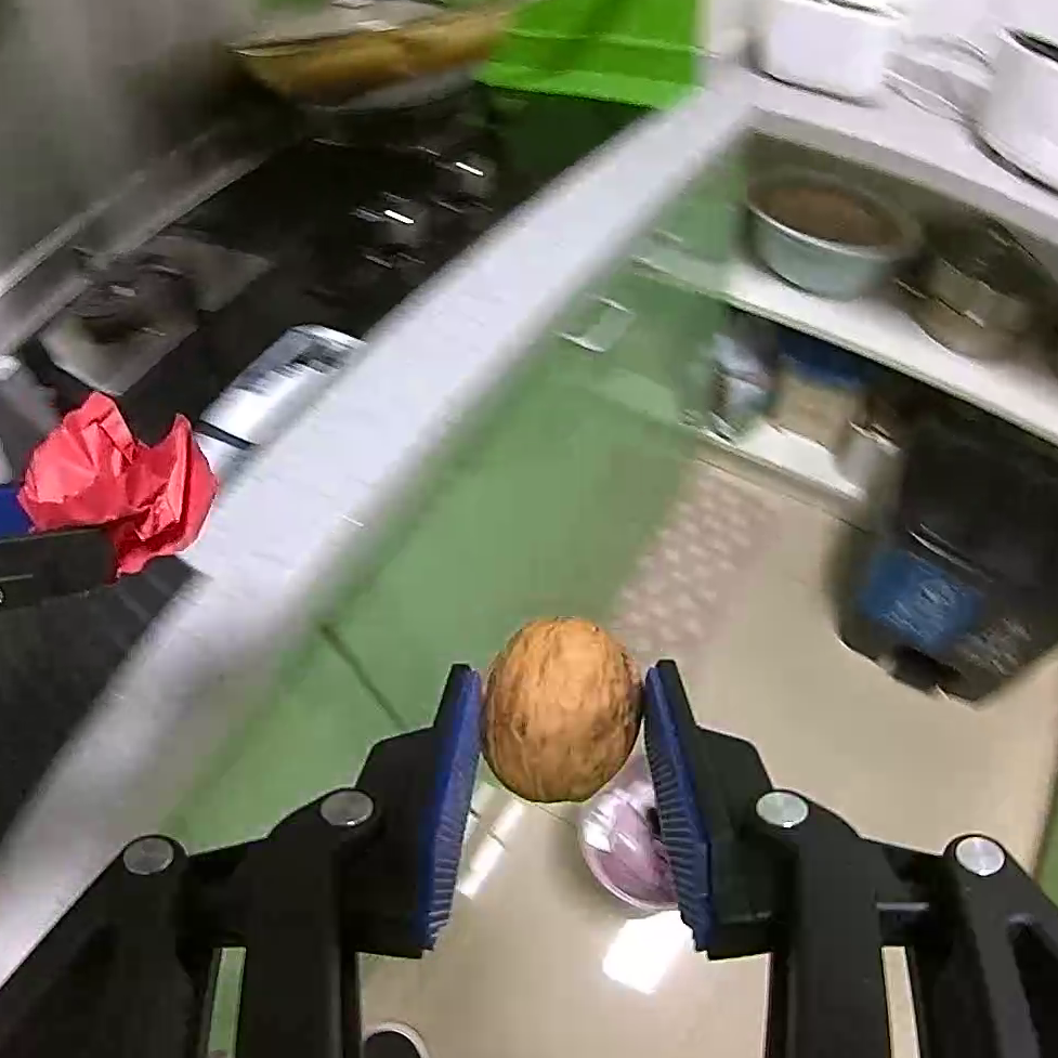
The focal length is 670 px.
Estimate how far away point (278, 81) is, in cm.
54.1
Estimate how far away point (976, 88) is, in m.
0.757
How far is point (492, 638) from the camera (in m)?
0.674
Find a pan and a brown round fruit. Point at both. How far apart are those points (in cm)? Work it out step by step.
Pan: at (384, 51), depth ~ 50.4 cm
Brown round fruit: at (559, 691), depth ~ 11.6 cm
Gap in the image plane ~ 50.6 cm
Depth gap = 50.4 - 11.6 = 38.8 cm
Total distance = sqrt(gap in the image plane**2 + depth gap**2) = sqrt(50.6**2 + 38.8**2) = 63.8 cm
